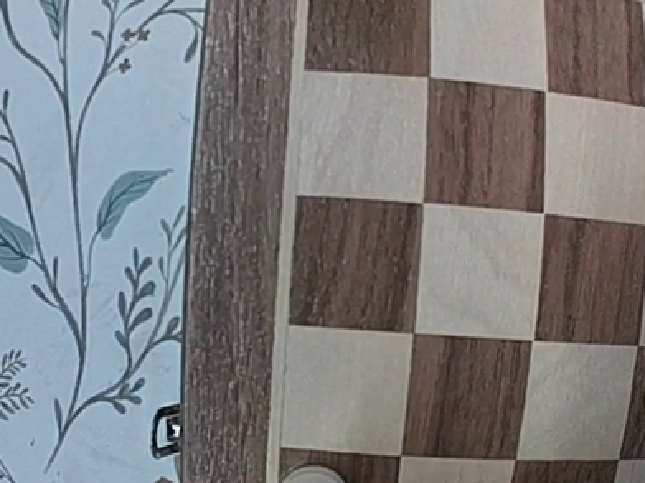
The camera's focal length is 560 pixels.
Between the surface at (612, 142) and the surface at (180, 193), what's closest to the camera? The surface at (612, 142)
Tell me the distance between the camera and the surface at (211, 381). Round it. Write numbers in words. Thirteen centimetres
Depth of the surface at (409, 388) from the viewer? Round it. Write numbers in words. Thirteen centimetres
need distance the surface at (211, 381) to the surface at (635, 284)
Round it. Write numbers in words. Eleven centimetres
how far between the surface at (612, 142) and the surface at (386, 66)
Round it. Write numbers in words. Six centimetres
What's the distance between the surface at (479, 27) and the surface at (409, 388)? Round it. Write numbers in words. Nine centimetres
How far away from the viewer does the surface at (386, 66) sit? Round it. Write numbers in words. Thirteen centimetres
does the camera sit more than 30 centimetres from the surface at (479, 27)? No
